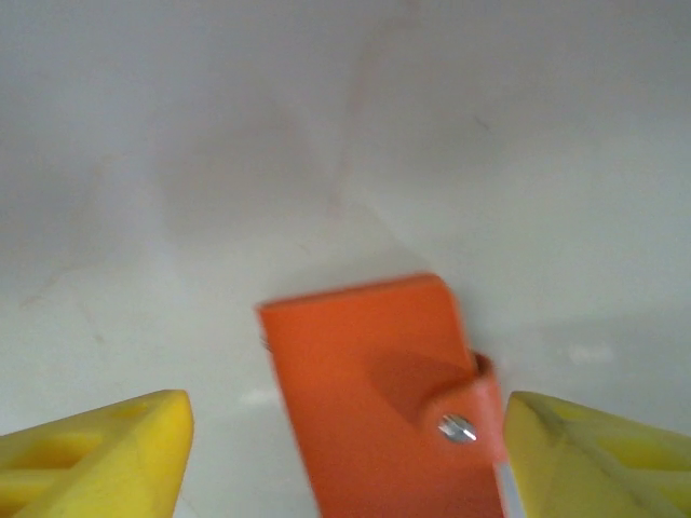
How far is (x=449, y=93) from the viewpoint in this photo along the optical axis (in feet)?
0.437

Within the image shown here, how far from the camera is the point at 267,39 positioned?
0.144 meters

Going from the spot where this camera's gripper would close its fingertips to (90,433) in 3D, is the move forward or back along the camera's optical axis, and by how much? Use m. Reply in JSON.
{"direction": "back", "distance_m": 0.022}

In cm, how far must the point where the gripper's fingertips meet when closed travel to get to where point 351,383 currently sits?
5.6

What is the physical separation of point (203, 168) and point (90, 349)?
106 mm

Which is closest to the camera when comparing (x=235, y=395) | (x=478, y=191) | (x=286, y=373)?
(x=478, y=191)

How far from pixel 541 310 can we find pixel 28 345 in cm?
23.1

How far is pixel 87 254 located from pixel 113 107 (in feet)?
0.211

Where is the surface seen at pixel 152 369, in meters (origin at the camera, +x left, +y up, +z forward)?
(0.085, -0.050, 0.189)

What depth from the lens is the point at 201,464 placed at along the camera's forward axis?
194 mm

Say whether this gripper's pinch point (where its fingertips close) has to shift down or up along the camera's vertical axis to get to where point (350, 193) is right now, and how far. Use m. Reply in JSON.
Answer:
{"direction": "up", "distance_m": 0.056}

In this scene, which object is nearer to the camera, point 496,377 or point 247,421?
point 496,377

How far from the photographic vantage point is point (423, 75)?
0.439 feet

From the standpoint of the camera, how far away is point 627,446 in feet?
0.236

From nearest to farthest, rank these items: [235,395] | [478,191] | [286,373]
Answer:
[478,191] → [286,373] → [235,395]

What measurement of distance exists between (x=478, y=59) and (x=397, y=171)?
41 mm

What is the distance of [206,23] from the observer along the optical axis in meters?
0.148

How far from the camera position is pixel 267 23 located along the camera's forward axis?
0.468ft

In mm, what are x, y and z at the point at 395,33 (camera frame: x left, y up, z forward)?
(-17, 71, 133)

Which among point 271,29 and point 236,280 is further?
point 236,280

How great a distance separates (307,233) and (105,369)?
0.122 meters

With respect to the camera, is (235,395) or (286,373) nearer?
(286,373)

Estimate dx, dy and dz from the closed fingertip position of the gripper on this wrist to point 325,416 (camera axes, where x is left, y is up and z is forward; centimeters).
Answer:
(0.8, -2.4, 6.2)

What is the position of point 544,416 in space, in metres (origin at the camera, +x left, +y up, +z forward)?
(-0.037, -0.029, 0.078)

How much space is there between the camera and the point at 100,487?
0.202 feet

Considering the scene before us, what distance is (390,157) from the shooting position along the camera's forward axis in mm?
142

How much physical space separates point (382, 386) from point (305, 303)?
39 millimetres
